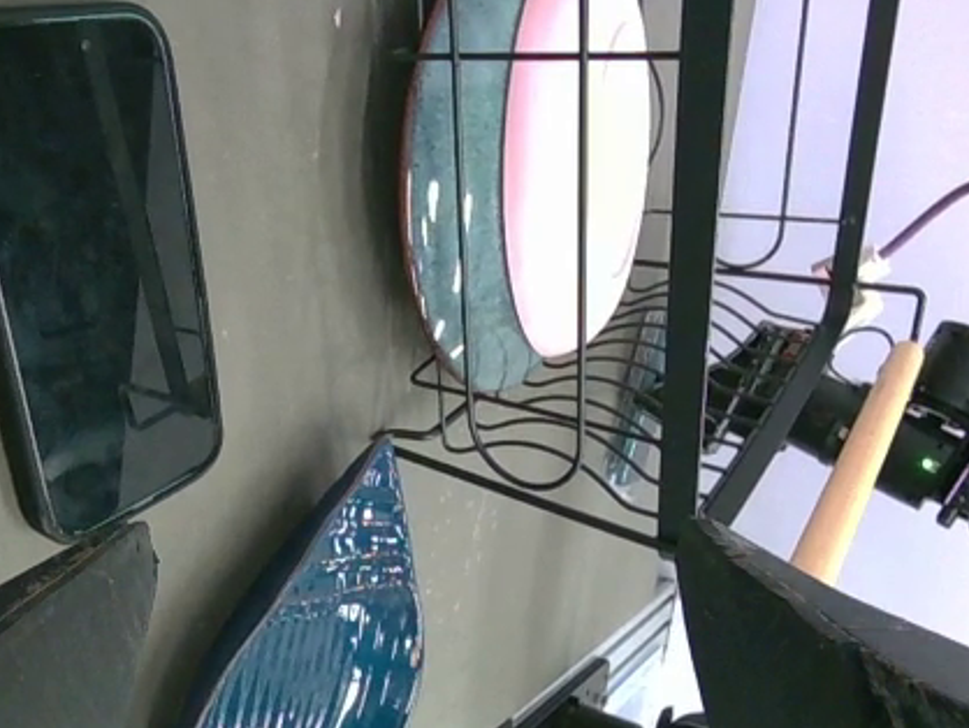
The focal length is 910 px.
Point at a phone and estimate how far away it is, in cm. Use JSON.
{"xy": [52, 103], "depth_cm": 23.9}
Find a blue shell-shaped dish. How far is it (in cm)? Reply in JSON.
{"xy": [304, 699], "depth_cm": 38.0}
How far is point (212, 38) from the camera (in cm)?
29.5
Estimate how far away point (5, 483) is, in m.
0.264
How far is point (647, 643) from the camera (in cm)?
92.2
